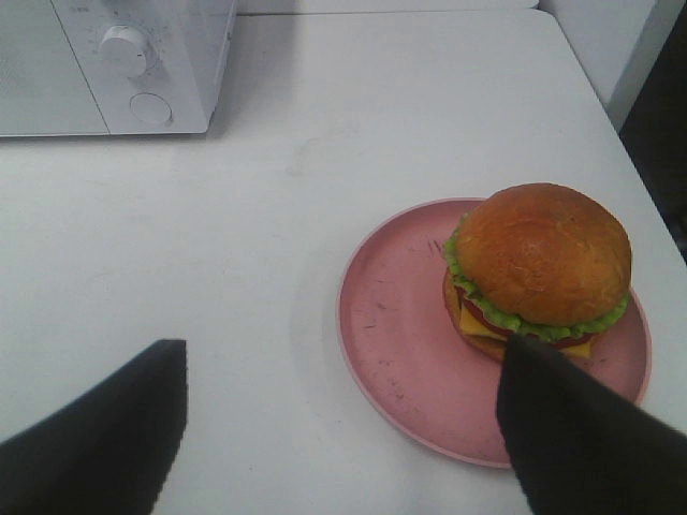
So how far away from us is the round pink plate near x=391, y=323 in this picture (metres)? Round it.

0.39

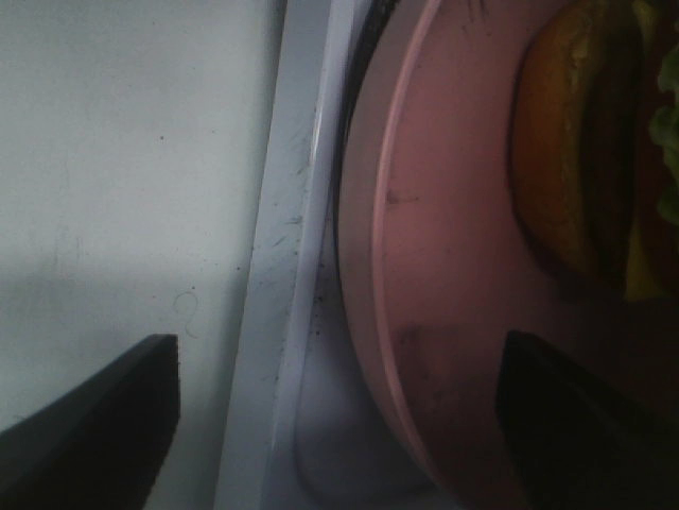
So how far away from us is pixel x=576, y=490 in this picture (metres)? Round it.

0.09

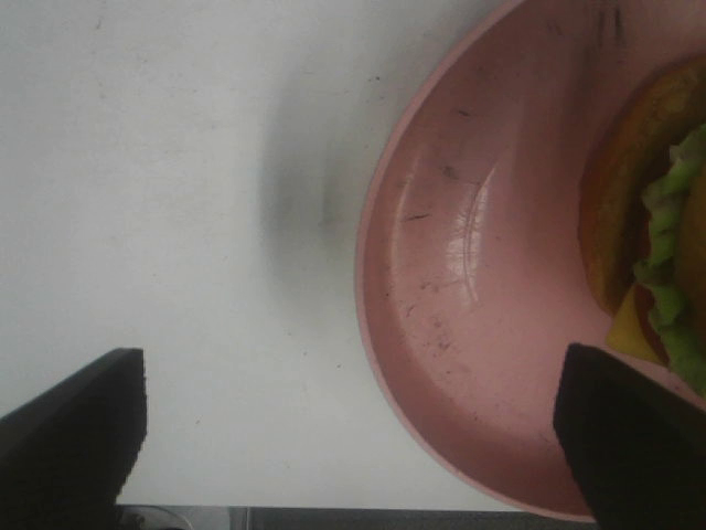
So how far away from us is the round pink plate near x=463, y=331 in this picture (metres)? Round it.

0.22

